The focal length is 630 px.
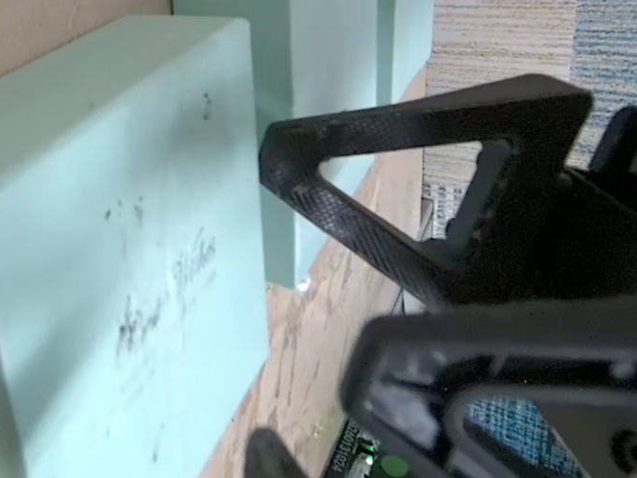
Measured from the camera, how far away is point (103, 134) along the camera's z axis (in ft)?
0.322

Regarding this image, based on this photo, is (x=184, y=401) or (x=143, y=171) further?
(x=184, y=401)

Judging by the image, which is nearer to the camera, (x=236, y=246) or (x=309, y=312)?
(x=236, y=246)

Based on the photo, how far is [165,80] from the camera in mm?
114

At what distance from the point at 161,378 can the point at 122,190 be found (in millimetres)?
40

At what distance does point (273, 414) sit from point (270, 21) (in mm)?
198

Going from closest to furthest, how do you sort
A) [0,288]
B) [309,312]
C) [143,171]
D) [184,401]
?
[0,288] < [143,171] < [184,401] < [309,312]

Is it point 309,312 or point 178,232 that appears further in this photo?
point 309,312

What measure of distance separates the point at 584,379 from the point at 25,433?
0.081 meters

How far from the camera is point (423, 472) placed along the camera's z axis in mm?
114

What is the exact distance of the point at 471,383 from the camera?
111 mm

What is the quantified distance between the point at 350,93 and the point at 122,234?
0.420 feet

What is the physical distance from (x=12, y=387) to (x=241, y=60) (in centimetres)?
8.4

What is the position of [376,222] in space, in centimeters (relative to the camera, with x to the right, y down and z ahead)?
(1.3, -0.5, 18.2)

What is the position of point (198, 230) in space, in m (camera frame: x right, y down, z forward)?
(-0.025, -0.001, 0.135)

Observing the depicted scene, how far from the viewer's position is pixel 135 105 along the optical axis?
10.6cm

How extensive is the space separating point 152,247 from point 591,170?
12.4cm

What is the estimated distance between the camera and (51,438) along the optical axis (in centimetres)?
9.7

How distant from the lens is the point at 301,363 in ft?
1.128

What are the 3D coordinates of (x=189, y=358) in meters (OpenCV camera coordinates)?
(-0.027, 0.024, 0.139)

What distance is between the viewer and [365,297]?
1.506ft

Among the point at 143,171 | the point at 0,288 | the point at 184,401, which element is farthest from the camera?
the point at 184,401

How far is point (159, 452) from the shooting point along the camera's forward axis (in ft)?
0.438
